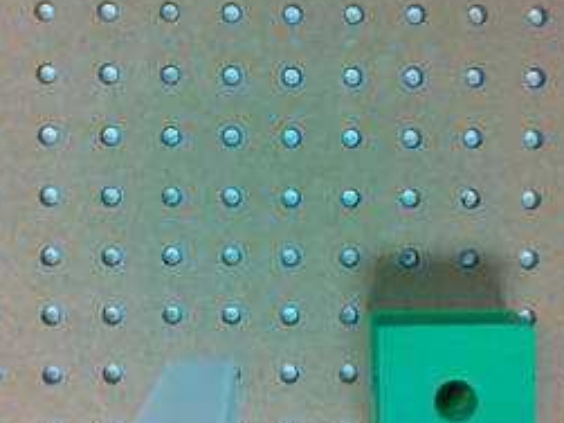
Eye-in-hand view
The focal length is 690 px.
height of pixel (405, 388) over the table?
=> 31 millimetres
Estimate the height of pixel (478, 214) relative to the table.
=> 0 millimetres
